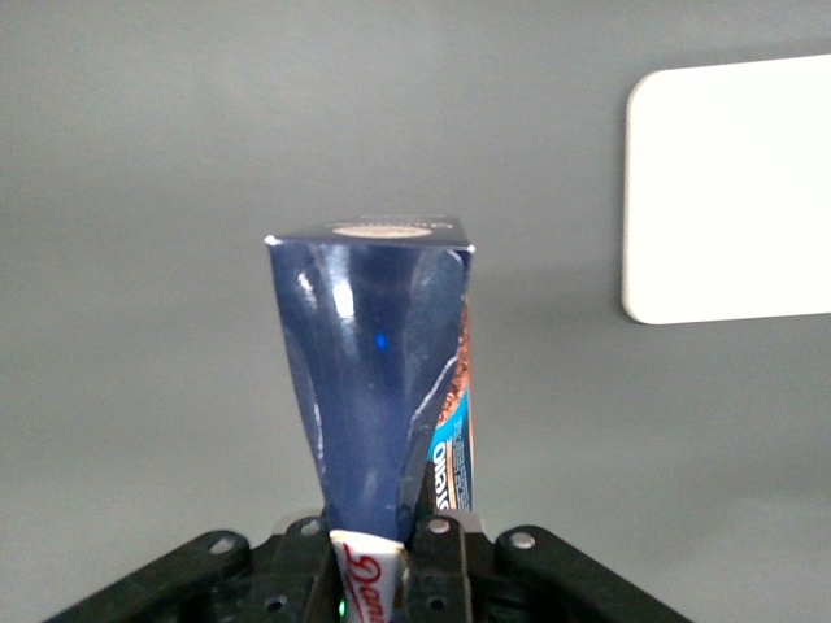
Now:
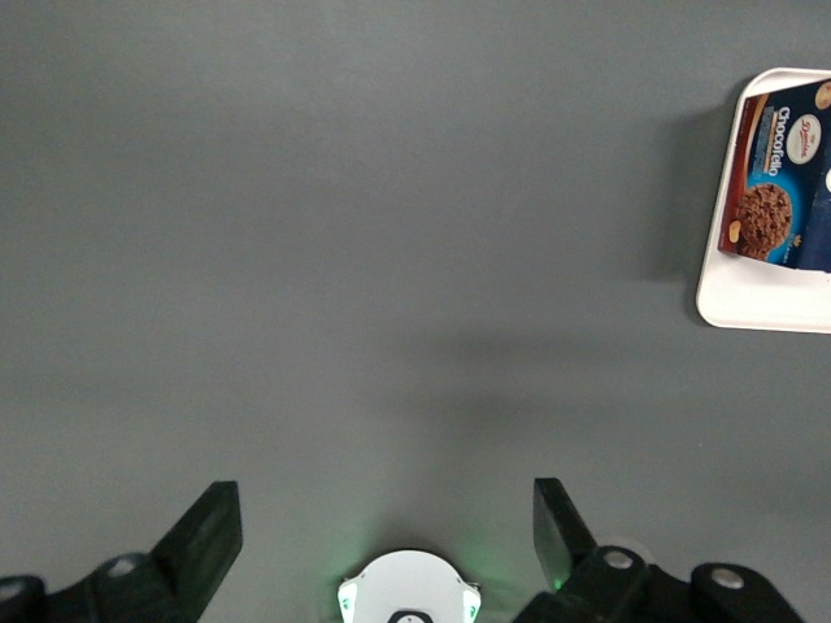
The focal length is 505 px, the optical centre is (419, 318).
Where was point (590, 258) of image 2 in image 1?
[516, 275]
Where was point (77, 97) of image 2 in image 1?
[37, 203]
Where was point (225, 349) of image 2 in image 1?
[201, 402]
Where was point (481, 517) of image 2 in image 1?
hidden
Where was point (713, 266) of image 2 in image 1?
[637, 265]
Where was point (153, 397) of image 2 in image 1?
[148, 452]
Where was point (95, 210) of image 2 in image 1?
[69, 297]
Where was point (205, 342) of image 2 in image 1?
[183, 397]
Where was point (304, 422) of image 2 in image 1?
[282, 458]
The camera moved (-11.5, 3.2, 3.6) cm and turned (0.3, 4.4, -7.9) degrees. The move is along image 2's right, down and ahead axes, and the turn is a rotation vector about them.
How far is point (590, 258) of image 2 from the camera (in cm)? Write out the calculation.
Same point in image 1: (516, 275)
Lens distortion: small
Without the rotation = (516, 275) rotated by (-0.3, -4.4, 7.9) degrees = (481, 289)
Disparity in x = 481 − 590 = -109 px
Pixels from centre = 481 − 419 = 62 px
Depth = (focal length × move right − pixels from centre × move ahead) / disparity = (505 × (-11.5) − 62 × 3.6) / (-109) = (-5807.5 − 223.2) / (-109) = -6030.7 / (-109) = 55.3 cm
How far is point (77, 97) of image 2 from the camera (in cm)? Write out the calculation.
Same point in image 1: (37, 203)
Lens distortion: small
Without the rotation = (37, 203) rotated by (-0.3, -4.4, 7.9) degrees = (-6, 141)
Disparity in x = -6 − 77 = -83 px
Pixels from centre = -6 − 419 = -425 px
Depth = (focal length × move right − pixels from centre × move ahead) / disparity = (505 × (-11.5) − (-425) × 3.6) / (-83) = (-5807.5 − (-1530)) / (-83) = -4277.5 / (-83) = 51.5 cm
